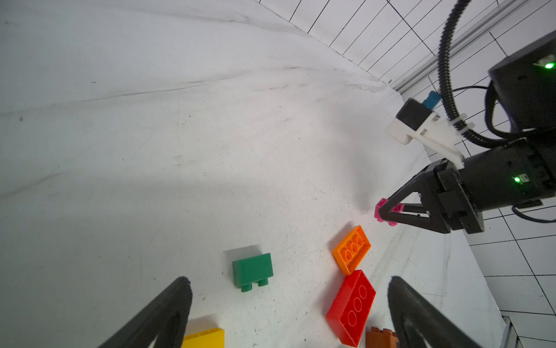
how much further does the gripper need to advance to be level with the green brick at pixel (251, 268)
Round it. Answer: 2 in
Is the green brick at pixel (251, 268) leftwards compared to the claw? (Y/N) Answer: Y
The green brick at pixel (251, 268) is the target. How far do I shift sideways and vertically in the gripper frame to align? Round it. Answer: left: 1 in and down: 2 in
